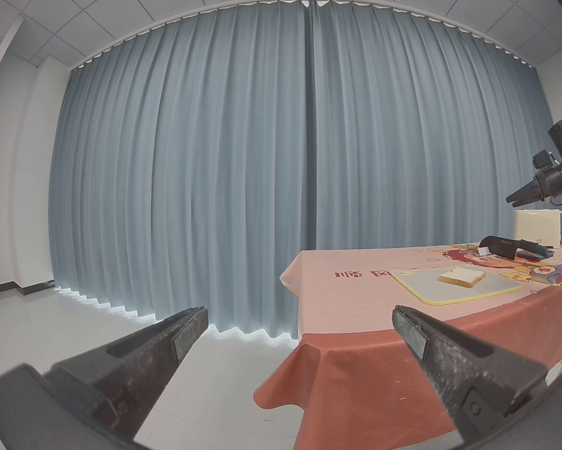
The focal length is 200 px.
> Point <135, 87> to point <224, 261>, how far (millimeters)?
1595 mm
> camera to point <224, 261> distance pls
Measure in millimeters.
1218 mm
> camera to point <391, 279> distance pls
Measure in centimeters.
40.8 cm
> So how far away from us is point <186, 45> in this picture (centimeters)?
113.7 cm
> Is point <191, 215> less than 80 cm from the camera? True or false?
false
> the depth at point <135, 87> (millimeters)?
1212 mm
